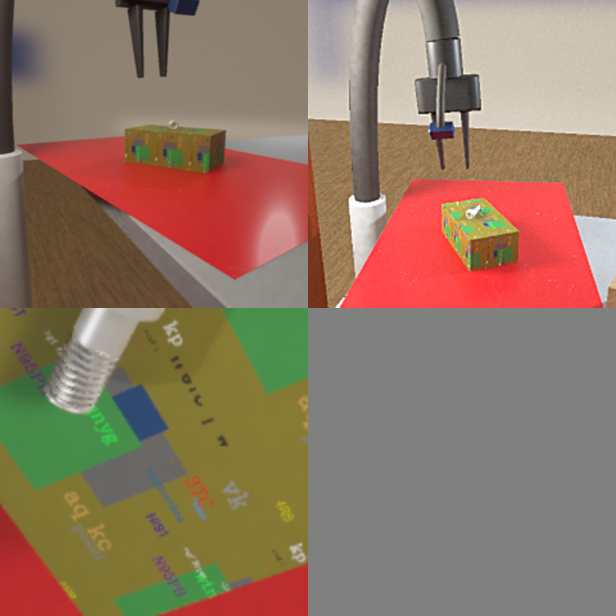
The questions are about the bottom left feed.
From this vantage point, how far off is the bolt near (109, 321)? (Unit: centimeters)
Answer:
18.6 cm
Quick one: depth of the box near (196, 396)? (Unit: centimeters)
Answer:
20.8 cm
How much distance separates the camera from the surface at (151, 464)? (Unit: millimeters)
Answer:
220 mm
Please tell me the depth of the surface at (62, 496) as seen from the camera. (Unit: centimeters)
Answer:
23.0 cm
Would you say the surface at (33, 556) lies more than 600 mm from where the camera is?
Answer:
no
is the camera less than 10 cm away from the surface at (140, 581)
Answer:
no
